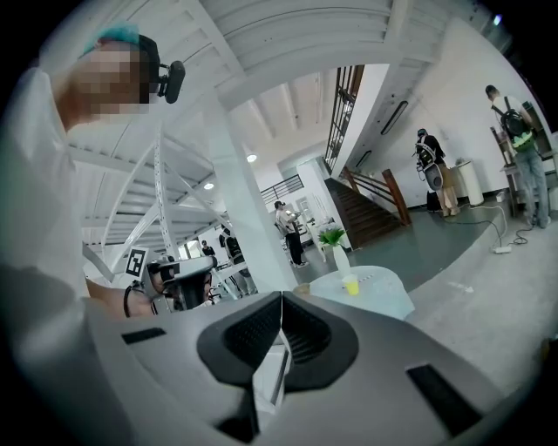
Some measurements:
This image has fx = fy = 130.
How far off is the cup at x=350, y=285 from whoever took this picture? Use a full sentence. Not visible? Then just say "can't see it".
The estimated depth of the cup at x=350, y=285 from the camera is 1.7 feet.
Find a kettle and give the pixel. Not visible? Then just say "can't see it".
can't see it
